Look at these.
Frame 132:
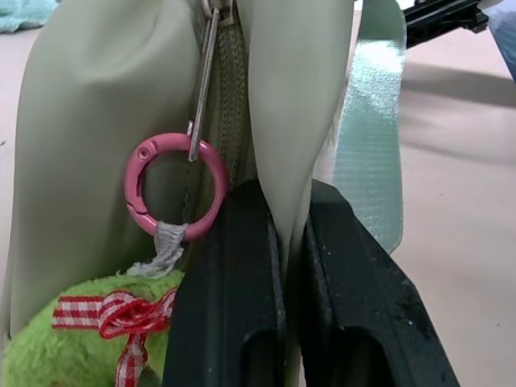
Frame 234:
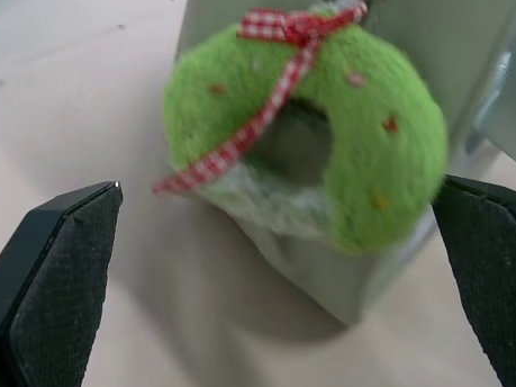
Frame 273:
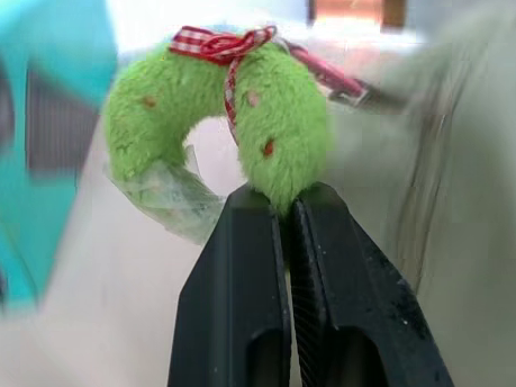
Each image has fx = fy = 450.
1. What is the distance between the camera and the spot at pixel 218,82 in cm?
~10.1 centimeters.
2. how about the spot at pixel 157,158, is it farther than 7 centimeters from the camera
Yes.
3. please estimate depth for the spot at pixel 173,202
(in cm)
~11.1 centimeters.
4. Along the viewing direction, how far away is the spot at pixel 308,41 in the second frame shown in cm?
~9.8 centimeters.
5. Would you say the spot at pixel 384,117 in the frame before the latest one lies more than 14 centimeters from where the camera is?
No.
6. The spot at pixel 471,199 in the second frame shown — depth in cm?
~8.8 centimeters.
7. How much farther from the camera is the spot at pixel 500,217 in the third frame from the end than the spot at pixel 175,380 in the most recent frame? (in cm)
20.8 centimeters.
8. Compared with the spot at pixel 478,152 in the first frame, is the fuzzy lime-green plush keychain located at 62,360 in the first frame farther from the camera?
No.
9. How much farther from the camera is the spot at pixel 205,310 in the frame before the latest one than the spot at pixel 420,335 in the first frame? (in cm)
10.0 centimeters.
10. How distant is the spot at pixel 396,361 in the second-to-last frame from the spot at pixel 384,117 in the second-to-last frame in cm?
~10.2 centimeters.
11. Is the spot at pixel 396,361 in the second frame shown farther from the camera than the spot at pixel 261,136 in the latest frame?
Yes.
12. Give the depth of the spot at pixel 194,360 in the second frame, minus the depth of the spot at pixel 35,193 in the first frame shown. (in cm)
5.0 centimeters.
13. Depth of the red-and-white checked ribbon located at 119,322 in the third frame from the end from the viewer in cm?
~8.9 centimeters.
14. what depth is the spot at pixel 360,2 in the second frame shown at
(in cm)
~10.2 centimeters.
